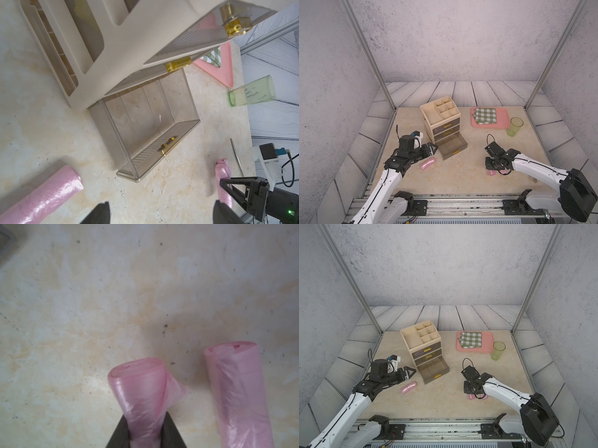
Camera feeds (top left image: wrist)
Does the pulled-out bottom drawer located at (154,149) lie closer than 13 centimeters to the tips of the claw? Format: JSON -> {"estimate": false}
